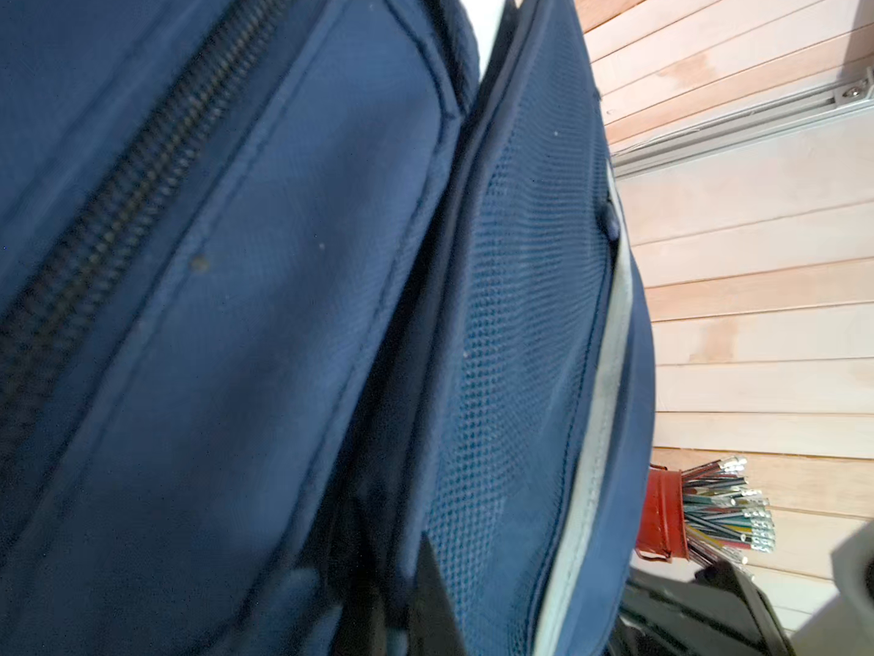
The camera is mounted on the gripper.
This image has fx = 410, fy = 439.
(1) Would moving right or moving left take the gripper toward the bag at (x=98, y=302)?
1. left 2. right
Solution: 1.
(2) As seen from the wrist camera, should the zip at (x=82, y=265) be pushed left or right so that it lines up with the gripper?
1. left 2. right
Solution: 2.
(3) Quick one: down or up in the image to get the gripper lined up with the zip at (x=82, y=265)?
1. down 2. up
Solution: 2.
